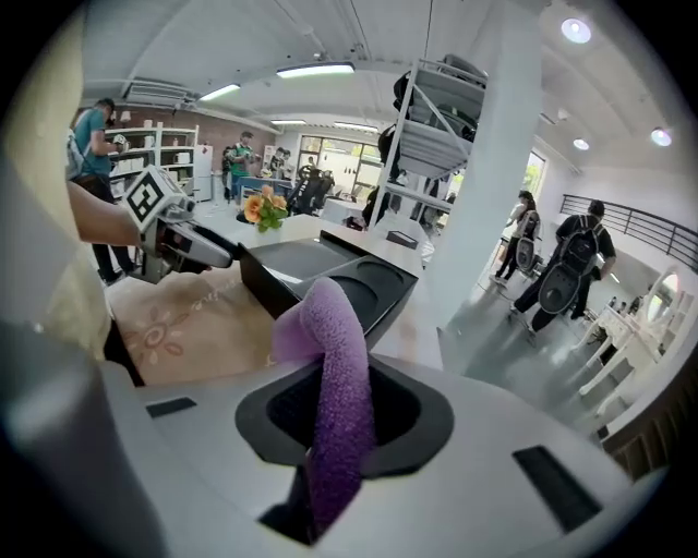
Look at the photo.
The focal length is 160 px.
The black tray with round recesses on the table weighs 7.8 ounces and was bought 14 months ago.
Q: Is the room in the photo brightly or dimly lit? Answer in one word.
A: Brightly
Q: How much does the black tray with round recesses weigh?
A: 7.8 ounces
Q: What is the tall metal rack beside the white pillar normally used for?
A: It is used for storing things on its shelves.
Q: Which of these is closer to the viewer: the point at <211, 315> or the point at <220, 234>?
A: point at <211, 315>
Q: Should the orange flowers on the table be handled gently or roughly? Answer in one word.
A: Gently
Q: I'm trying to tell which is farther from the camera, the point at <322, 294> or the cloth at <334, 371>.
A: point at <322, 294>
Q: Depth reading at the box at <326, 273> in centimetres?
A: 23.6
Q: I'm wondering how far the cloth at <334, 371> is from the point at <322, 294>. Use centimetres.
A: 4.9
